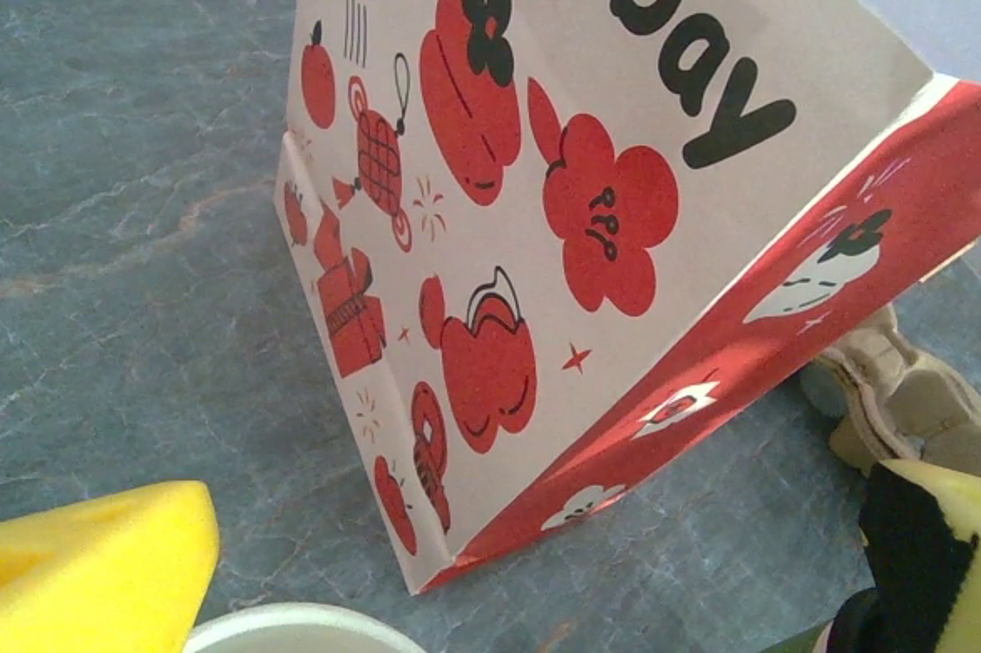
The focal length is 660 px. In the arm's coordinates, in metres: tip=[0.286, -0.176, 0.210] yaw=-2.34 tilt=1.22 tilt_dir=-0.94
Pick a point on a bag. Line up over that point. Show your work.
Bag: pixel (553, 185)
Spot straight below the gripper: (397, 616)
Offset right in the picture ≈ 0.005 m
Offset up in the picture ≈ 0.069 m
Picture right, in the arm's axes = (cos(yaw), sin(yaw)) = (cos(-2.34), sin(-2.34)) = (-0.696, -0.718)
Picture up, in the arm's axes = (-sin(yaw), cos(yaw)) = (0.718, -0.696)
Move = offset right · picture right + offset up · picture up = 0.005 · (-0.696, -0.718) + 0.069 · (0.718, -0.696) = (0.046, -0.052) m
Target = tip + move = (0.286, -0.176) + (0.046, -0.052) = (0.332, -0.228) m
Length of the move = √(0.046² + (-0.052)²) = 0.069 m
Lined up before the move (within 0.02 m)? 0.069 ≥ 0.02, so no
